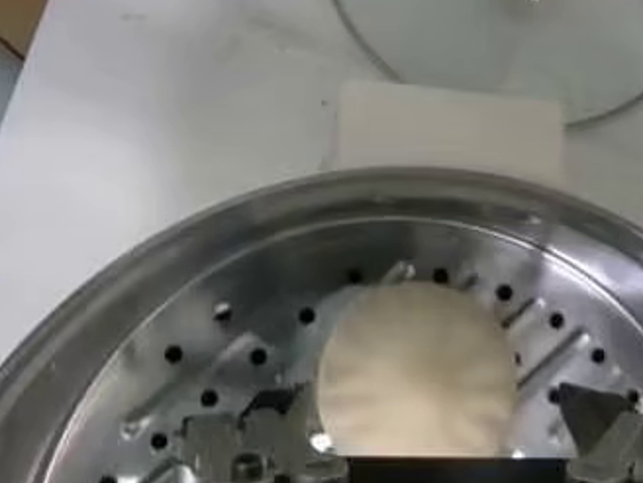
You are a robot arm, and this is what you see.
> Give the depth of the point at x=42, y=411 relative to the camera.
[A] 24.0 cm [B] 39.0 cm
[A] 24.0 cm
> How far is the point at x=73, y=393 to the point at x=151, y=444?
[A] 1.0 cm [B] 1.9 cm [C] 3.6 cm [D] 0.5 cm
[C] 3.6 cm
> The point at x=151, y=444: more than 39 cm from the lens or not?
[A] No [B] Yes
[A] No
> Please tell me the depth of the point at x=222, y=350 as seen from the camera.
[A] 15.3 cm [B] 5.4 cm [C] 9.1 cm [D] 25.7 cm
[D] 25.7 cm
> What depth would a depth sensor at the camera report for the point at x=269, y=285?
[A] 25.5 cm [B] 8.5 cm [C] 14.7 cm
[A] 25.5 cm
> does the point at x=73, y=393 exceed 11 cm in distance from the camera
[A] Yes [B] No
[A] Yes
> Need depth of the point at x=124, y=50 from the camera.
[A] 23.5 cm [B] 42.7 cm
[B] 42.7 cm
